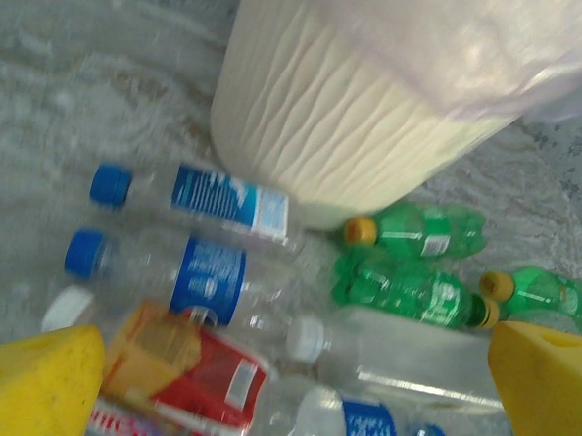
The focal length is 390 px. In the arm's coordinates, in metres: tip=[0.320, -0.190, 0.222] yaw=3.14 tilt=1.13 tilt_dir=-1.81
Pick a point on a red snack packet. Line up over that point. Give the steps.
Red snack packet: pixel (211, 372)
Going straight down, the gripper lands at: (170, 417)
Error right in the picture: about 0.017 m
Error up in the picture: about 0.022 m
Picture right, in the arm's axes = (cos(yaw), sin(yaw)) = (cos(3.14), sin(3.14)) = (-1.000, 0.002)
Picture up, in the arm's axes = (-sin(yaw), cos(yaw)) = (-0.002, -1.000)
Move = error right * picture right + error up * picture up = 0.017 * (-1.000, 0.002) + 0.022 * (-0.002, -1.000) = (-0.017, -0.022) m
Goal = tip + move = (0.320, -0.190) + (-0.017, -0.022) = (0.303, -0.212) m
Distance to move = sqrt((-0.017)^2 + (-0.022)^2) = 0.028 m
Lined up already (within 0.02 m)? 0.028 >= 0.02, so no
